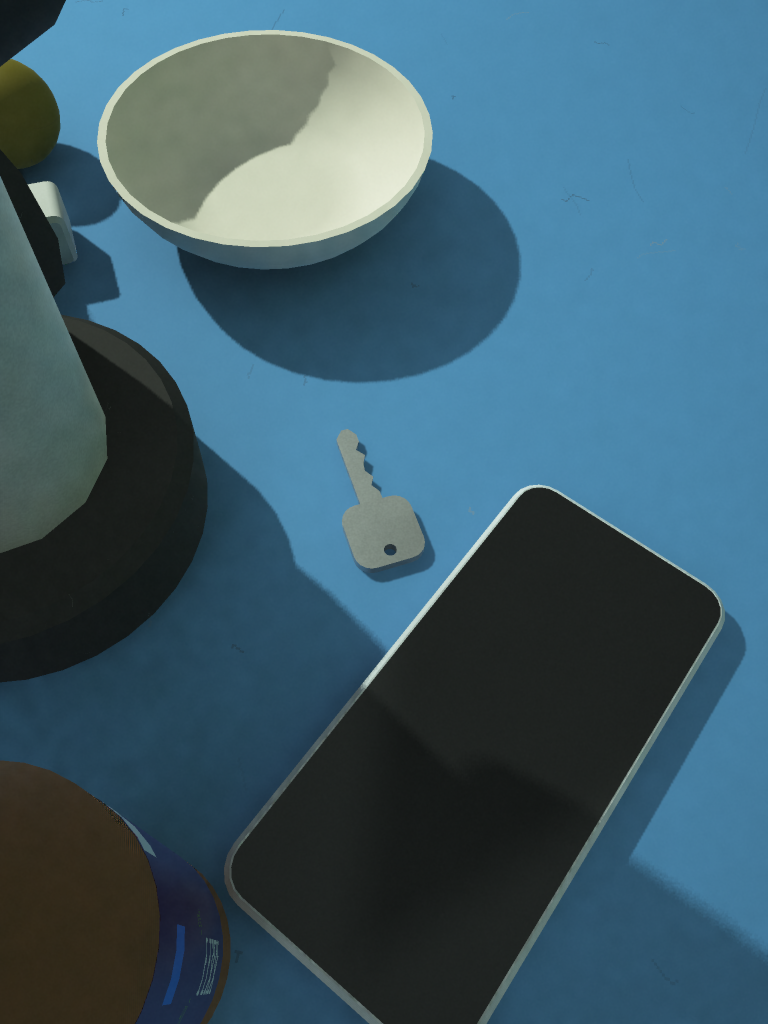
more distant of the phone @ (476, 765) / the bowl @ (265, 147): bowl
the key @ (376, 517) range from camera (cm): 26.2
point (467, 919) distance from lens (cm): 20.3
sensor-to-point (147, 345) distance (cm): 29.7
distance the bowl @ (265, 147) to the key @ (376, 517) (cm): 18.1
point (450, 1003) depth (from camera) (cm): 19.4
